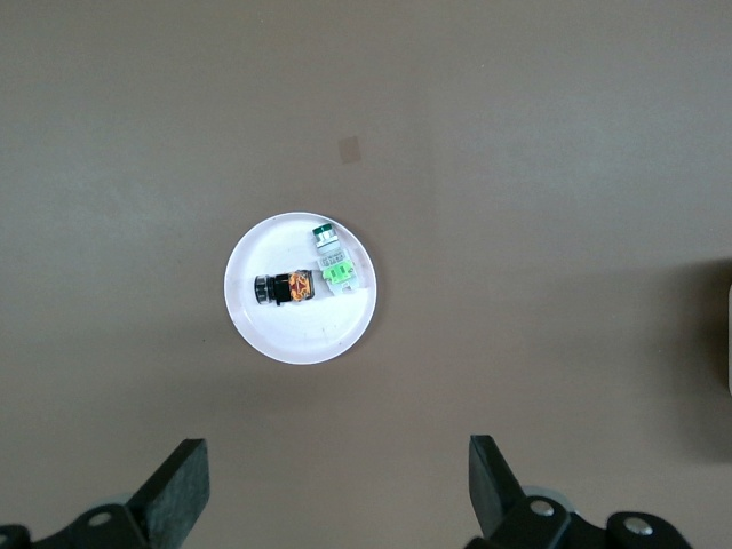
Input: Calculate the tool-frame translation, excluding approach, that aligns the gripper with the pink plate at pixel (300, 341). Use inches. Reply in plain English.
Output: To line the gripper up with the pink plate at pixel (300, 341) in its own frame, it should move 3.1 in left and 1.9 in down.
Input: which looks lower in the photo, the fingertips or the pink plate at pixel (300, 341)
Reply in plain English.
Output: In the photo, the fingertips appear lower than the pink plate at pixel (300, 341).
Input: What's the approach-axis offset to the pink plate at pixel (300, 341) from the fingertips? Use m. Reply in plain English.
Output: The forward distance from the fingertips along the gripper's pointing direction to the pink plate at pixel (300, 341) is 0.388 m.
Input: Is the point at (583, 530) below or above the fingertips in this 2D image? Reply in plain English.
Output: In the 2D image, the point at (583, 530) is below the fingertips.
